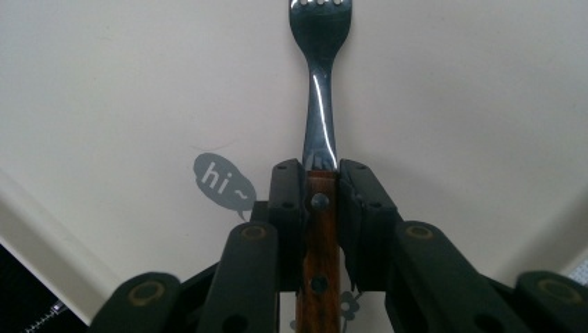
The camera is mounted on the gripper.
| camera-to-spot at pixel (x=199, y=188) distance | 137 mm |
| estimated depth of the spot at pixel (x=96, y=285) | 143 mm |
| lens-to-spot at pixel (x=290, y=135) distance | 129 mm |
| camera range to the spot at pixel (x=322, y=157) | 96 mm |
| closer to camera (the spot at pixel (x=509, y=121) vs the spot at pixel (x=236, y=250)) | The spot at pixel (x=236, y=250) |
| the spot at pixel (x=466, y=292) depth | 53 mm |
| measured distance the spot at pixel (x=290, y=135) to the spot at pixel (x=236, y=250) | 71 mm |
